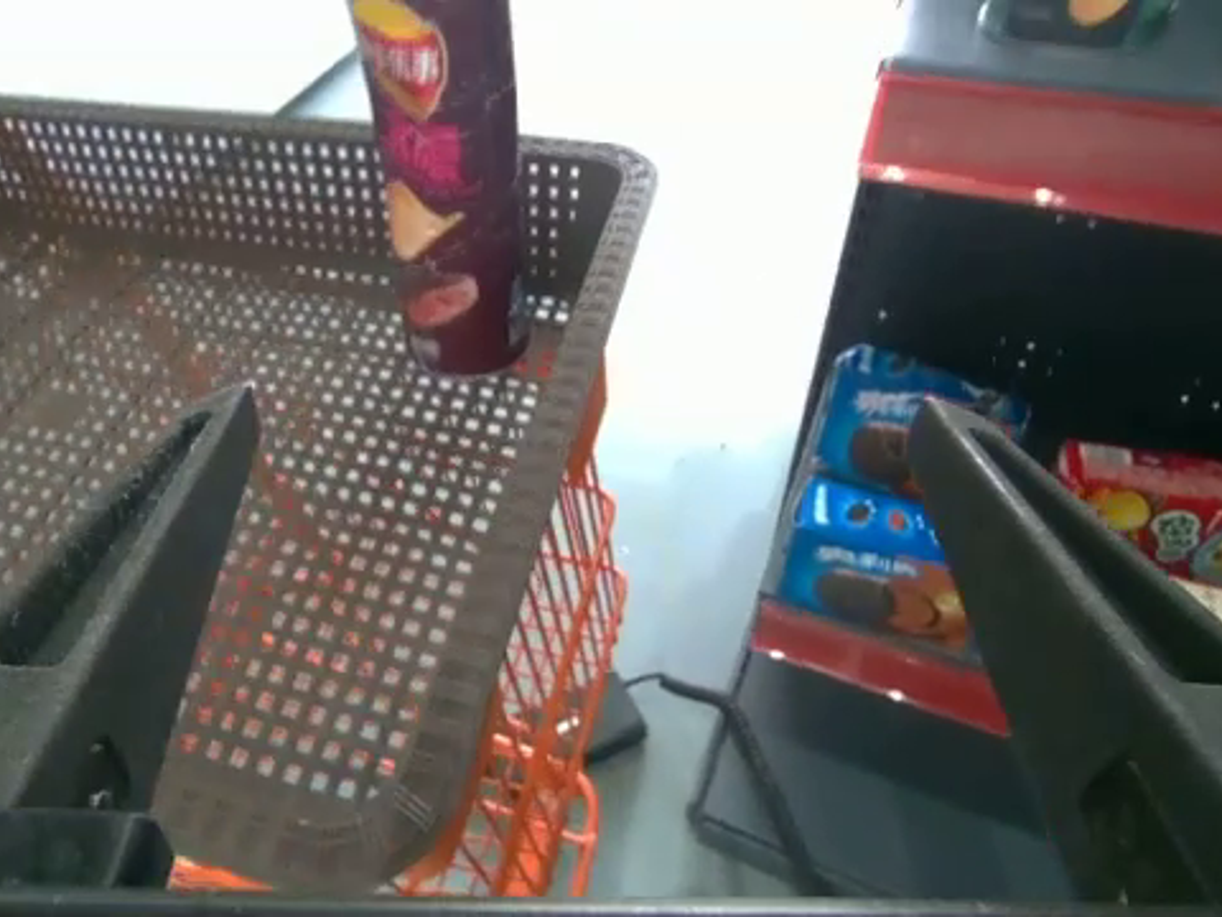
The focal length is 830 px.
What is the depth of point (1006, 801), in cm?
95.7
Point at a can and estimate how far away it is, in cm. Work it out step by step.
Position in the image: (449, 189)
Endpoints: (384, 190), (519, 177)
Span in pixels = sqrt((519 - 384)**2 + (190 - 177)**2) = 136 px
True span ~ 5.6 cm
Depth = focal length * true span / span in pixels = 830 * 5.6 / 136 = 34.2 cm
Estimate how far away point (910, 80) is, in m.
0.33
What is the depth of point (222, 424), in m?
0.12
